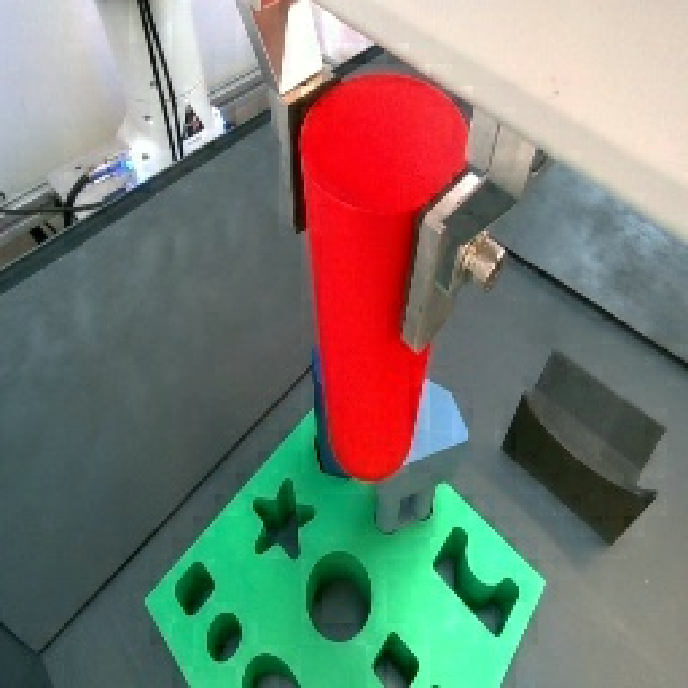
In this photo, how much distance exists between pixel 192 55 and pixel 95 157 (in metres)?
0.274

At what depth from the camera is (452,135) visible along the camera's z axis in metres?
0.122

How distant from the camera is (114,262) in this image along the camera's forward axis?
15.43 inches

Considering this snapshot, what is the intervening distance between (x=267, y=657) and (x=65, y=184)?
665mm

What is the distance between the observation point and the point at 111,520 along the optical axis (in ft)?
1.271

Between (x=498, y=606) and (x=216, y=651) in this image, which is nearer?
(x=216, y=651)

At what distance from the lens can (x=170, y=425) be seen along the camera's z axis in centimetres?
41.8

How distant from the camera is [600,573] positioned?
1.268 ft

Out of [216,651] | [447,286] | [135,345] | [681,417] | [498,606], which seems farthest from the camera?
[681,417]

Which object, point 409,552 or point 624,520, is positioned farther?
point 624,520

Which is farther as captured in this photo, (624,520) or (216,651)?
(624,520)

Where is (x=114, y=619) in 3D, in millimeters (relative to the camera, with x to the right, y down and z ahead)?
(-198, 183, 372)

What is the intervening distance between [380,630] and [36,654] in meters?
0.293

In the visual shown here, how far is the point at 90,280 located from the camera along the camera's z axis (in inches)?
15.00

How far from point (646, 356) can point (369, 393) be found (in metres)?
0.512

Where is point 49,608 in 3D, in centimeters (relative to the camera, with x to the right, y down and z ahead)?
(-24.6, 16.9, 35.9)

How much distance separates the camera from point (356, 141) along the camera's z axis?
0.122m

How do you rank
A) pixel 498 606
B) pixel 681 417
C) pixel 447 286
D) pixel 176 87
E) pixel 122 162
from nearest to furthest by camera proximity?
pixel 447 286
pixel 498 606
pixel 681 417
pixel 176 87
pixel 122 162

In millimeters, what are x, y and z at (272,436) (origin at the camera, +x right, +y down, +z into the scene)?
(-69, 74, 465)

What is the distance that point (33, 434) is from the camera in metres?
0.354

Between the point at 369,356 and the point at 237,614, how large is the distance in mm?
252

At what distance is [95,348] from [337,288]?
1.091 feet

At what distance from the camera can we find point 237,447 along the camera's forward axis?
0.458 m
